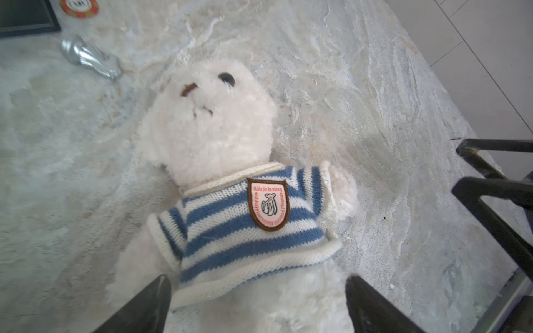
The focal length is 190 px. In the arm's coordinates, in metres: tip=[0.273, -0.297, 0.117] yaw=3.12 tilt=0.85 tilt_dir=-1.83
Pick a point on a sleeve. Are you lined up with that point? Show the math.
Sleeve: at (313, 179)
Going straight down, the gripper lands at: (227, 266)
Error right in the picture ~ 0.061 m
Error up in the picture ~ 0.068 m
Picture right, in the arm's axes = (cos(yaw), sin(yaw)) = (cos(3.12), sin(3.12)) = (-1.000, 0.022)
Picture up, in the arm's axes = (-sin(yaw), cos(yaw)) = (-0.022, -1.000)
Move = error right * picture right + error up * picture up = 0.061 * (-1.000, 0.022) + 0.068 * (-0.022, -1.000) = (-0.062, -0.067) m
Target = tip + move = (0.273, -0.297) + (-0.062, -0.067) = (0.211, -0.364) m
Length of the move = sqrt((-0.062)**2 + (-0.067)**2) = 0.091 m
Lined up (within 0.02 m)? 0.091 >= 0.02, so no
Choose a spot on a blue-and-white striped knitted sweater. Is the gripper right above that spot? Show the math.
Blue-and-white striped knitted sweater: at (213, 244)
Going straight down, the gripper lands at: (227, 266)
Error right in the picture ~ -0.019 m
Error up in the picture ~ 0.020 m
Picture right, in the arm's axes = (cos(yaw), sin(yaw)) = (cos(3.12), sin(3.12)) = (-1.000, 0.022)
Picture up, in the arm's axes = (-sin(yaw), cos(yaw)) = (-0.022, -1.000)
Move = error right * picture right + error up * picture up = -0.019 * (-1.000, 0.022) + 0.020 * (-0.022, -1.000) = (0.019, -0.020) m
Target = tip + move = (0.273, -0.297) + (0.019, -0.020) = (0.292, -0.317) m
Length of the move = sqrt(0.019**2 + (-0.020)**2) = 0.028 m
Lined up (within 0.02 m)? 0.028 >= 0.02, so no
